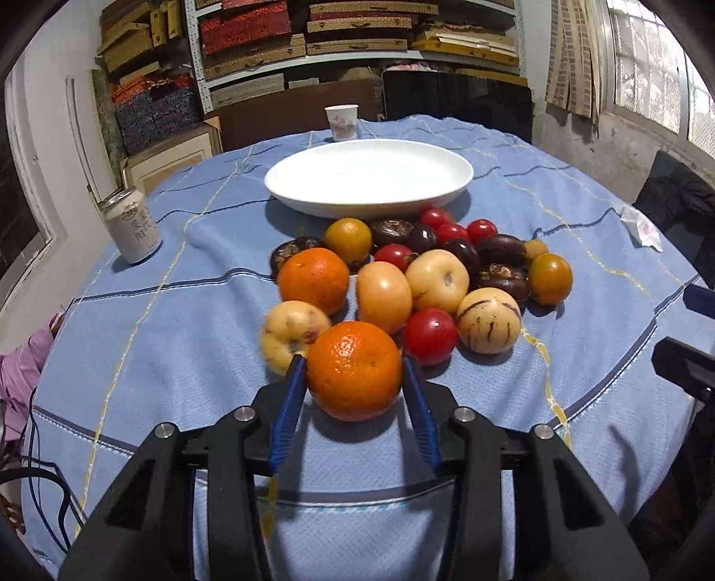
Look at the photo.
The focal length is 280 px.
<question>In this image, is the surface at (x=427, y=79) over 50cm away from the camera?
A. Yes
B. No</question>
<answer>A. Yes</answer>
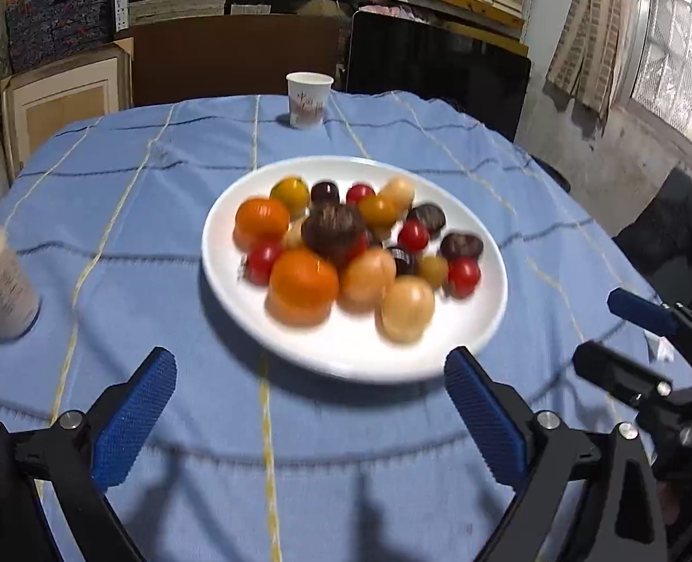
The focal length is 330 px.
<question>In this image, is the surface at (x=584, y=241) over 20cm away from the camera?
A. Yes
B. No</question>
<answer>A. Yes</answer>
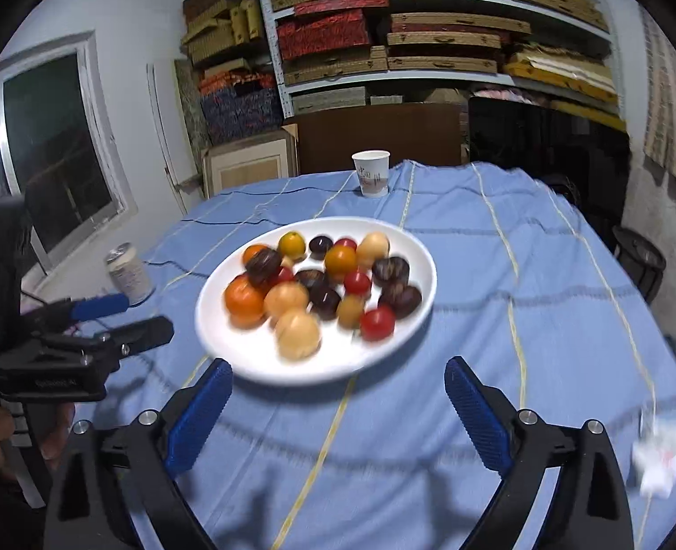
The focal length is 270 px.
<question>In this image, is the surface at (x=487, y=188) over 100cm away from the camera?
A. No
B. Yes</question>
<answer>A. No</answer>
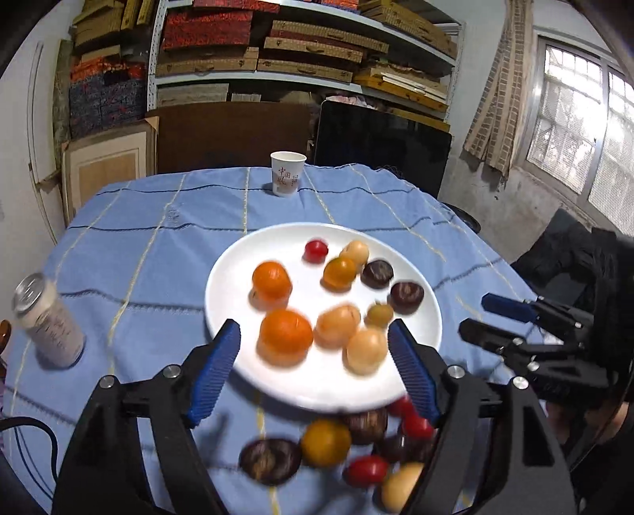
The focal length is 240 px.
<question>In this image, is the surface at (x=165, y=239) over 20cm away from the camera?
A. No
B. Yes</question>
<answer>B. Yes</answer>
